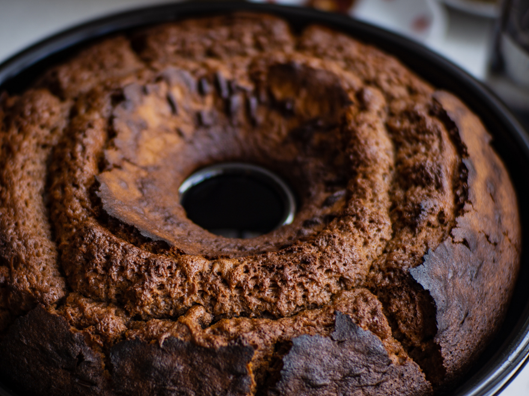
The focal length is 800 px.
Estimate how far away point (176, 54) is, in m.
0.328
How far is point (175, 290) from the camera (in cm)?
26.4
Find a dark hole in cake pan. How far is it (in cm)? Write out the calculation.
Pixel: (237, 200)
Endpoints: (179, 194), (294, 206)
Span in the image = √((294 − 179)² + (206 − 194)²) = 116 px
Real span ≈ 4.5 cm
Distance from the camera = focal length × real span ÷ span in the image = 800 × 4.5 ÷ 116 = 31.0 cm
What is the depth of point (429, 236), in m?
0.274
